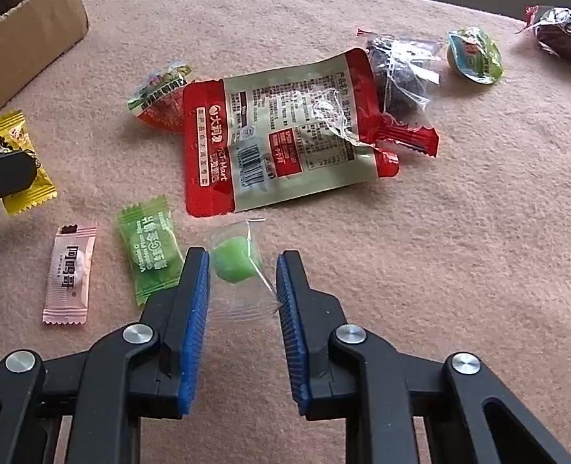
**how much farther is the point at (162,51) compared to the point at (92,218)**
About 6.9 cm.

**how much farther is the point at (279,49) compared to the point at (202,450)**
About 11.1 cm.

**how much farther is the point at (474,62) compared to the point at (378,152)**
About 2.8 cm.

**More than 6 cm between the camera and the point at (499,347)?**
Yes.

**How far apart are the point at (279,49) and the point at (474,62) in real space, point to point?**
About 12.6 cm.

